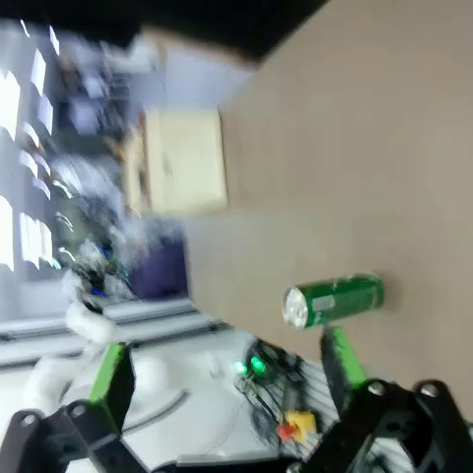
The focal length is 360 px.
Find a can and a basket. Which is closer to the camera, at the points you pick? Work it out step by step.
Can: at (331, 302), depth ≈ 39.7 cm
Basket: at (182, 164), depth ≈ 84.1 cm
Depths: 39.7 < 84.1
Answer: can
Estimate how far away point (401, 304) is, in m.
0.42
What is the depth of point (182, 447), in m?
1.58
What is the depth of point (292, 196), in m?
0.63
